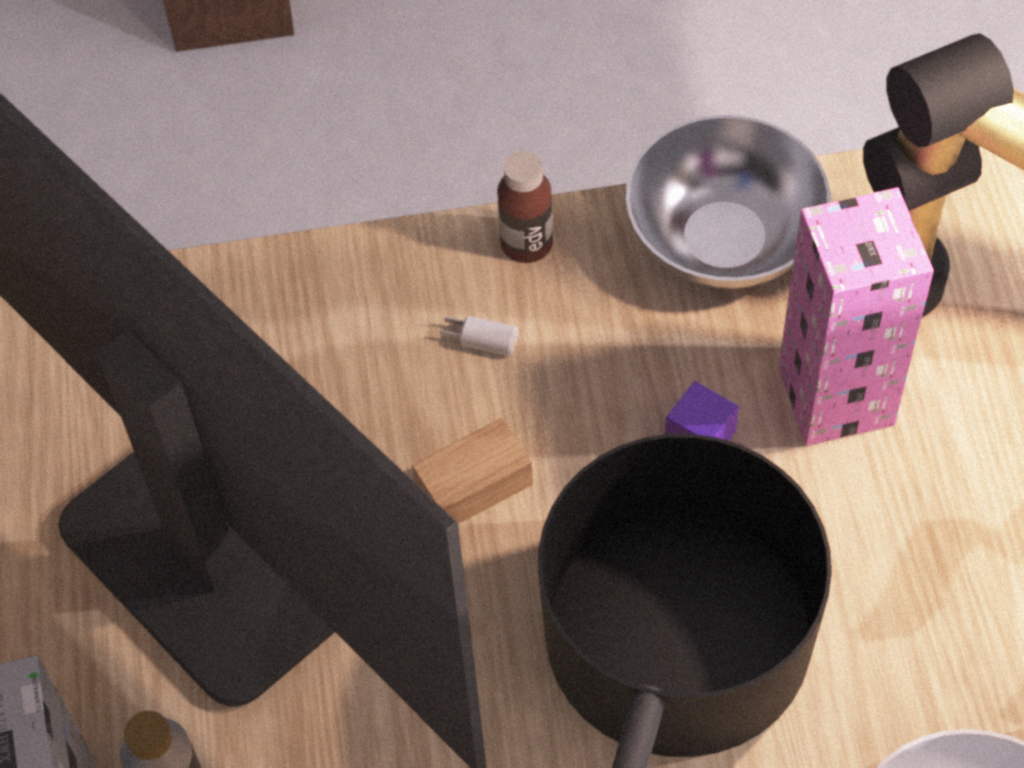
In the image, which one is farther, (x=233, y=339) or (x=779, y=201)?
(x=779, y=201)

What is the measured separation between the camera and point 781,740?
148.9 cm

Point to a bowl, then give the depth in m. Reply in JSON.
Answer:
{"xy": [724, 199], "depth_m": 1.727}

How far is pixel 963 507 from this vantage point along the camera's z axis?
157.9 cm

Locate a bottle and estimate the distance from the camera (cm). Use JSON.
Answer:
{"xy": [156, 743], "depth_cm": 139.3}

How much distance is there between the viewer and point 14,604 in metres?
1.563

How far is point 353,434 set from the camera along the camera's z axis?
44.36 inches

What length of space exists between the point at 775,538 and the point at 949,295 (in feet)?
0.905

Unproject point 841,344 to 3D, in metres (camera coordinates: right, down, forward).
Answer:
(0.233, -0.028, 1.491)

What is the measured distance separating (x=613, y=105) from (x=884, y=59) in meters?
0.383

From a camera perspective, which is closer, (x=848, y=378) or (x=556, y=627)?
(x=556, y=627)

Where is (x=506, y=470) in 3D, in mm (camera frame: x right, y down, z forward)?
(-4, 64, 1568)

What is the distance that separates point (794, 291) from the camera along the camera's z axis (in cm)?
153.8

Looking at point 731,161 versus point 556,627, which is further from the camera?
point 731,161

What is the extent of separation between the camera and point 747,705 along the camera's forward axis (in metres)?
1.420

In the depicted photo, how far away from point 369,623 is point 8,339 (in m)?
0.487

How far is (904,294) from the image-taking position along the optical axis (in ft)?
4.768

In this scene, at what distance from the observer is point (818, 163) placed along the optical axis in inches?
66.04

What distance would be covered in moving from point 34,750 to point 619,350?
577mm
